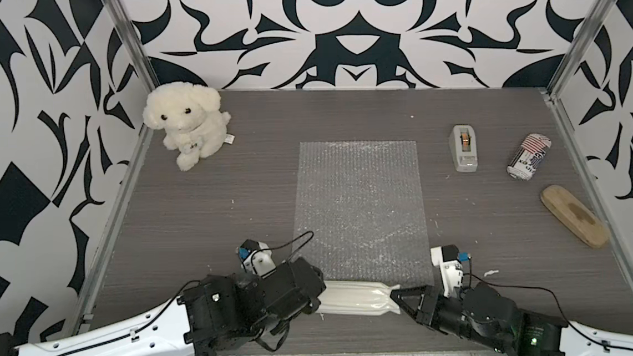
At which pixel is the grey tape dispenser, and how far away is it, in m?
(464, 140), 1.057 m
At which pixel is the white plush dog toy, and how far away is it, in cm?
(197, 127), 99.7 cm
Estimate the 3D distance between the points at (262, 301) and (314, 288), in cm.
7.1
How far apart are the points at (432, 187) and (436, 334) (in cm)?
33.0
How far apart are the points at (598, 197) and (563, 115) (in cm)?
27.7
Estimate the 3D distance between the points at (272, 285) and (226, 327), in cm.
7.7
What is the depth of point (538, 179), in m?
1.025
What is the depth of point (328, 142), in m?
1.096
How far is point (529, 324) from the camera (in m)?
0.641
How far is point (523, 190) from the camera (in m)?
1.021
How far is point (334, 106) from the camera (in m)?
1.263
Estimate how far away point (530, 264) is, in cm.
91.0
